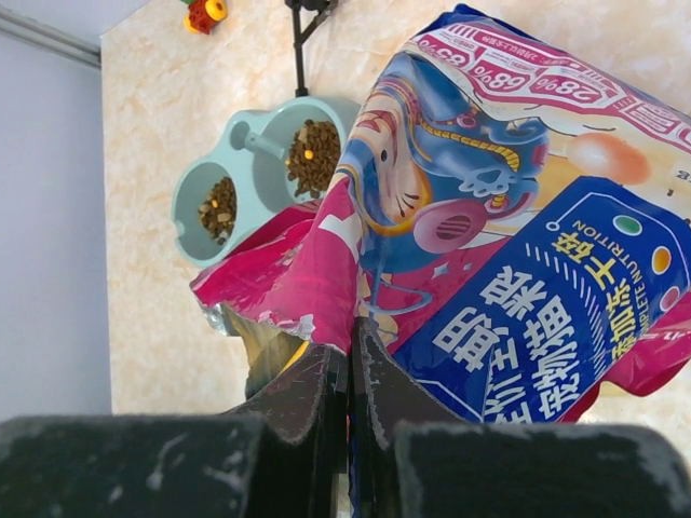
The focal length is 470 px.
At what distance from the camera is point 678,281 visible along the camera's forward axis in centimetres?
19.3

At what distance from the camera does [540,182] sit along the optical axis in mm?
203

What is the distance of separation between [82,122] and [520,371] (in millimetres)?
927

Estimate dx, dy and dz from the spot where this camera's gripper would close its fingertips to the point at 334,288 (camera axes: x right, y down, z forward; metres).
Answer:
(-0.005, -0.013, -0.014)

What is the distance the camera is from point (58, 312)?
0.786 meters

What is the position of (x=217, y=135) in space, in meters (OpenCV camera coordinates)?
(-0.175, -0.170, 0.649)

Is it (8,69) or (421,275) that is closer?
(421,275)

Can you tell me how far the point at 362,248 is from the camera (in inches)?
6.19

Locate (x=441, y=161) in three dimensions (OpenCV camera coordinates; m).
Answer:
(0.041, -0.042, 0.200)

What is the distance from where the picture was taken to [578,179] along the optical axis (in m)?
0.204

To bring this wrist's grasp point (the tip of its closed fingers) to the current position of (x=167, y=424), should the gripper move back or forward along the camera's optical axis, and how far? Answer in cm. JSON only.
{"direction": "back", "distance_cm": 11.6}

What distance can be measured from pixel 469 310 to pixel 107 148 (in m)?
0.815

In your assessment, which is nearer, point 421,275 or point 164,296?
point 421,275

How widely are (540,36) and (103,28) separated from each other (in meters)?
0.751

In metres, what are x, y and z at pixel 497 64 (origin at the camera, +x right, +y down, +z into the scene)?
(0.078, -0.100, 0.236)

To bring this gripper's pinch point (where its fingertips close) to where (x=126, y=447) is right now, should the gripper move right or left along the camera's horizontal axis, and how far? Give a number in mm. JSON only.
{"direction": "left", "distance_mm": 16}

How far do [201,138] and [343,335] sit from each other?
2.011 ft

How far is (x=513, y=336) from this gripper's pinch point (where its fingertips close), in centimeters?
6.5

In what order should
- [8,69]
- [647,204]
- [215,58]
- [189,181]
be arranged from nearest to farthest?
[647,204] → [189,181] → [215,58] → [8,69]

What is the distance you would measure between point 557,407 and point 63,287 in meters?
0.836

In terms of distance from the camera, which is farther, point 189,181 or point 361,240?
point 189,181

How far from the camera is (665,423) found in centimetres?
34.1

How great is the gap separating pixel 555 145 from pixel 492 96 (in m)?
0.038

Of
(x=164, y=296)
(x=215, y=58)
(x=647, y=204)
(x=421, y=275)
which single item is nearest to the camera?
(x=421, y=275)

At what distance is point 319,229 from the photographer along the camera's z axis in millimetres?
147

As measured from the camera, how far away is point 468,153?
0.672 ft

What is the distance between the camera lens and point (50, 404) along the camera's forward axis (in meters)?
0.755
